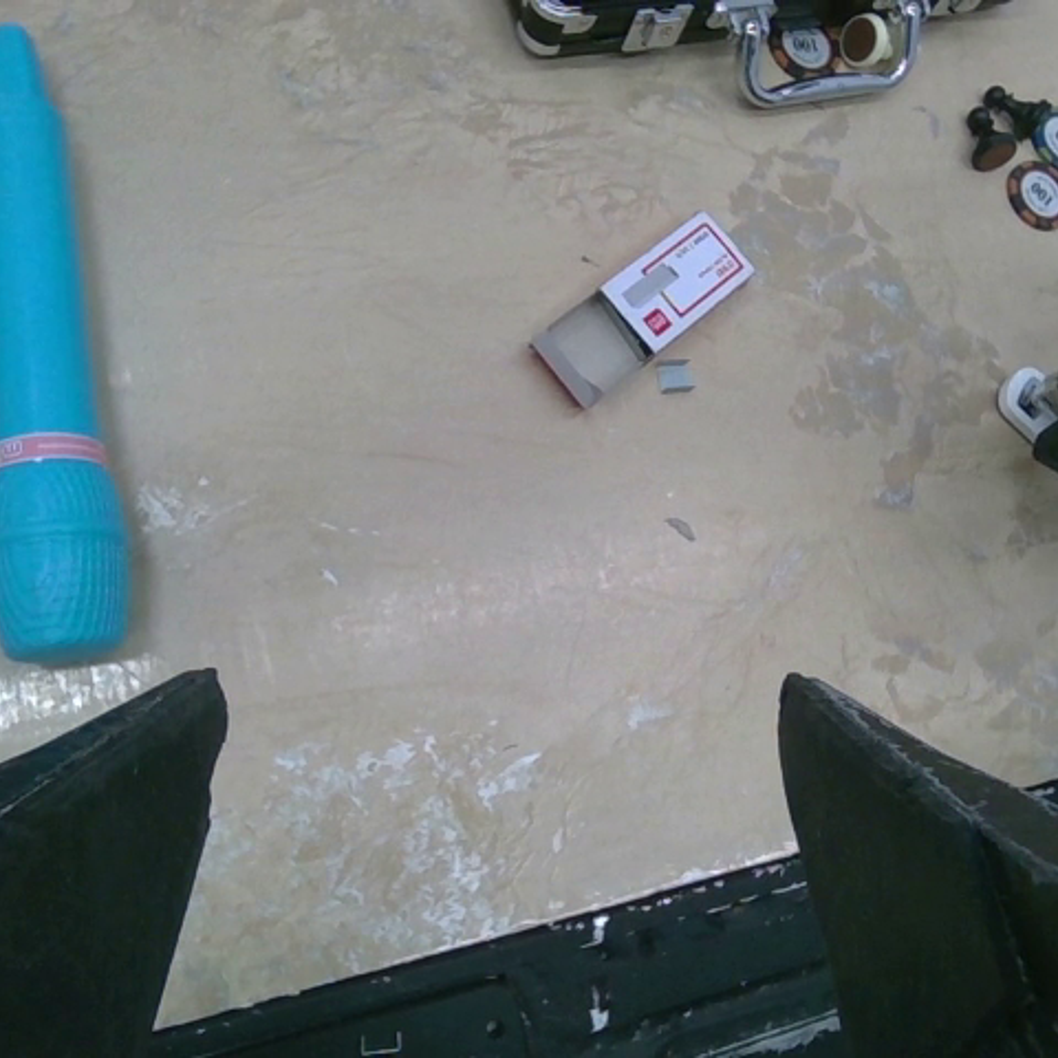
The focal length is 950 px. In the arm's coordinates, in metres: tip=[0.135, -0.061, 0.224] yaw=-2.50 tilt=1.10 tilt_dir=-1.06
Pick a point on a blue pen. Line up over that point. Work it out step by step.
Blue pen: pixel (54, 538)
Spot straight below the gripper: (379, 736)
Gap right in the image ≈ -0.108 m
Gap up in the image ≈ 0.058 m
Image right, in the arm's axes = (cos(yaw), sin(yaw)) = (cos(-2.50), sin(-2.50)) = (-0.801, -0.598)
Image up, in the arm's axes = (-sin(yaw), cos(yaw)) = (0.598, -0.801)
Move = gap right · image right + gap up · image up = -0.108 · (-0.801, -0.598) + 0.058 · (0.598, -0.801) = (0.121, 0.018) m
Target = tip + move = (0.135, -0.061) + (0.121, 0.018) = (0.256, -0.043) m
Distance to move = √(0.121² + 0.018²) = 0.122 m
Already lined up (within 0.02 m)? 0.122 ≥ 0.02, so no
